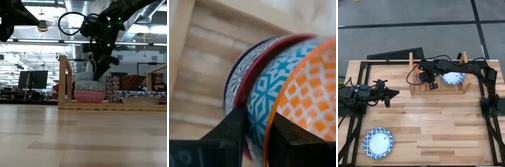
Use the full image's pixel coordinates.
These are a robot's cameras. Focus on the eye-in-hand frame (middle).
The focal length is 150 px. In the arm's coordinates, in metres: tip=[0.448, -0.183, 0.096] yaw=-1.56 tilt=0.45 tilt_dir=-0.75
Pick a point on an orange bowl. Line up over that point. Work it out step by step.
Orange bowl: pixel (324, 92)
Spot straight below the gripper: (225, 96)
Error right in the image ≈ 0.071 m
Error up in the image ≈ 0.010 m
Image right, in the arm's axes = (cos(yaw), sin(yaw)) = (cos(-1.56), sin(-1.56)) = (0.011, -1.000)
Image up, in the arm's axes = (-sin(yaw), cos(yaw)) = (1.000, 0.011)
Move = error right × image right + error up × image up = 0.071 × (0.011, -1.000) + 0.010 × (1.000, 0.011) = (0.011, -0.071) m
Goal = tip + move = (0.448, -0.183) + (0.011, -0.071) = (0.459, -0.254) m
Length of the move = √(0.011² + (-0.071)²) = 0.072 m
Already lined up (within 0.02 m)? 0.072 ≥ 0.02, so no
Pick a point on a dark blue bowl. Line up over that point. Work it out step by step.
Dark blue bowl: pixel (230, 85)
Spot straight below the gripper: (225, 96)
Error right in the image ≈ -0.016 m (measured parallel to the ground, though from here the point appears right of the landing spot)
Error up in the image ≈ 0.017 m
Image right, in the arm's axes = (cos(yaw), sin(yaw)) = (cos(-1.56), sin(-1.56)) = (0.011, -1.000)
Image up, in the arm's axes = (-sin(yaw), cos(yaw)) = (1.000, 0.011)
Move = error right × image right + error up × image up = -0.016 × (0.011, -1.000) + 0.017 × (1.000, 0.011) = (0.017, 0.016) m
Goal = tip + move = (0.448, -0.183) + (0.017, 0.016) = (0.465, -0.167) m
Length of the move = √(0.017² + 0.016²) = 0.023 m
Already lined up (within 0.02 m)? 0.023 ≥ 0.02, so no
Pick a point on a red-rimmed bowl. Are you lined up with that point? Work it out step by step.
Red-rimmed bowl: pixel (248, 73)
Spot straight below the gripper: (225, 96)
Error right in the image ≈ -0.009 m (measured parallel to the ground, though from here the point appears right of the landing spot)
Error up in the image ≈ 0.026 m
Image right, in the arm's axes = (cos(yaw), sin(yaw)) = (cos(-1.56), sin(-1.56)) = (0.011, -1.000)
Image up, in the arm's axes = (-sin(yaw), cos(yaw)) = (1.000, 0.011)
Move = error right × image right + error up × image up = -0.009 × (0.011, -1.000) + 0.026 × (1.000, 0.011) = (0.026, 0.009) m
Goal = tip + move = (0.448, -0.183) + (0.026, 0.009) = (0.474, -0.174) m
Length of the move = √(0.026² + 0.009²) = 0.028 m
Lined up (within 0.02 m)? 0.028 ≥ 0.02, so no
